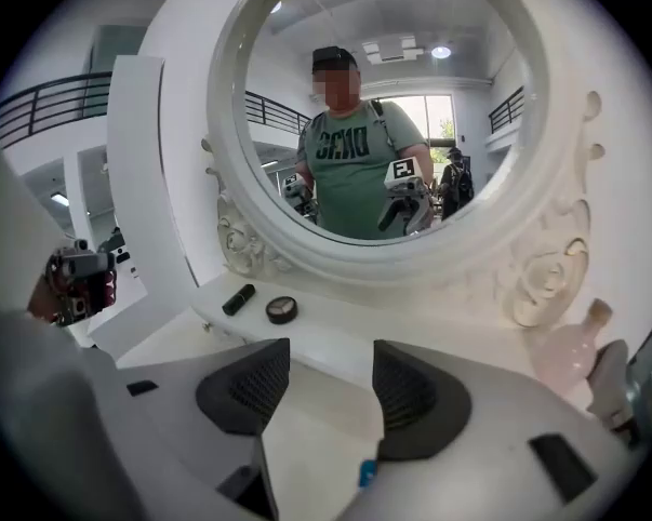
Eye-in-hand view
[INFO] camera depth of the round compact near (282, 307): 0.244 m
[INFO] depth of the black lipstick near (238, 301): 0.274 m
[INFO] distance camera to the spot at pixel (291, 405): 0.192 m
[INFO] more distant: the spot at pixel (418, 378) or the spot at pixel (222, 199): the spot at pixel (222, 199)
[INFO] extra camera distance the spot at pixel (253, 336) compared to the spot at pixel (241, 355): 0.154 m
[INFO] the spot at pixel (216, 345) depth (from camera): 0.297 m
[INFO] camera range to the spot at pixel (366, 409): 0.179 m
